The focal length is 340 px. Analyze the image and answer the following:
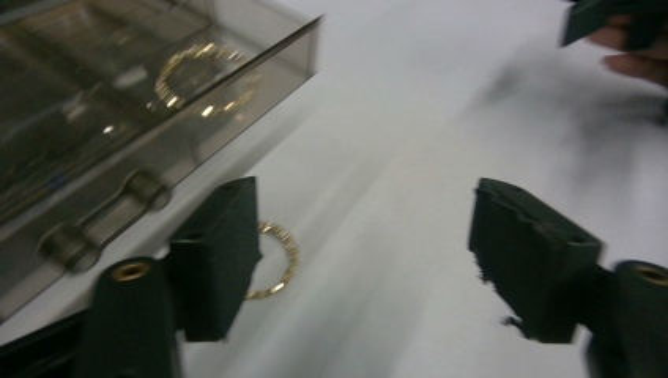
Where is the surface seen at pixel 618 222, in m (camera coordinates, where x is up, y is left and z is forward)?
(-0.022, -0.187, 0.223)

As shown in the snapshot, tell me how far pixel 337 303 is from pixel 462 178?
12.2 cm

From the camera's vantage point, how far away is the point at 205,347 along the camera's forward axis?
157 mm

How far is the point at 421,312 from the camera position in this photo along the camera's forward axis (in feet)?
0.58

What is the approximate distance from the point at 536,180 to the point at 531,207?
0.18 meters

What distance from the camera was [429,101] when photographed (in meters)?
0.28

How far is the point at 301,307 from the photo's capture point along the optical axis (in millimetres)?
172

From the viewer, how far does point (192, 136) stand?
0.386ft

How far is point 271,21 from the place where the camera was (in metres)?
0.16

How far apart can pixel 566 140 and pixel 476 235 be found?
22.7cm

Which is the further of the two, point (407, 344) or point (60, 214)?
point (407, 344)

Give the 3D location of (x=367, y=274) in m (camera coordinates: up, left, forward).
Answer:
(-0.046, -0.018, 0.186)

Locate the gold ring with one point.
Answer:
[276, 260]

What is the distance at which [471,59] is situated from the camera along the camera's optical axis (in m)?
0.32

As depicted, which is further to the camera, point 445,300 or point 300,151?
point 300,151

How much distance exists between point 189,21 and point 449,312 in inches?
8.20

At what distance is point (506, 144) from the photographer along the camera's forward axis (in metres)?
0.26

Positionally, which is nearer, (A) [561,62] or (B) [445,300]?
(B) [445,300]
